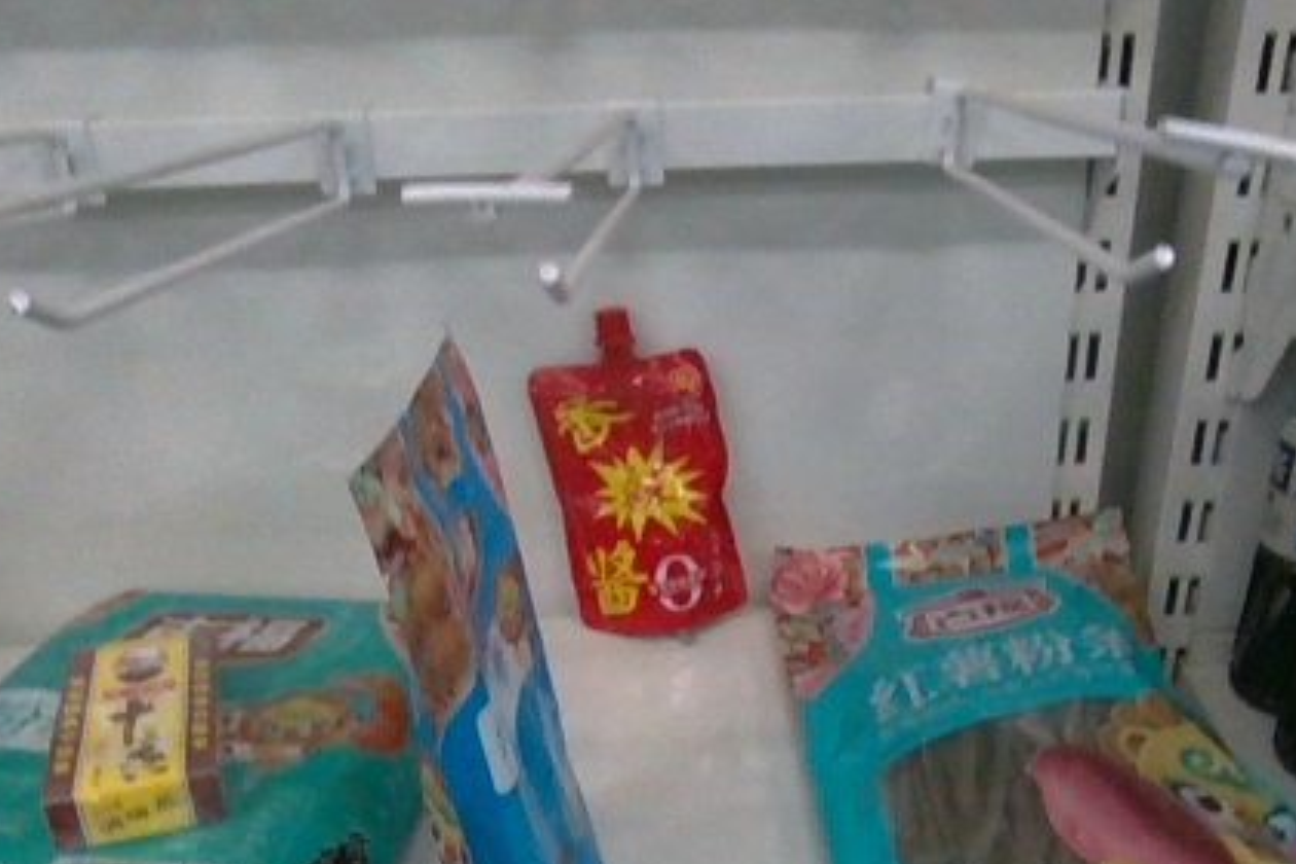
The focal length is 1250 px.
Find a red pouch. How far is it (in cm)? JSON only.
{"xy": [634, 442], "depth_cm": 66.1}
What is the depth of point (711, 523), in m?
0.682
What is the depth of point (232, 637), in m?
0.592
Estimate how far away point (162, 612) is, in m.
0.613
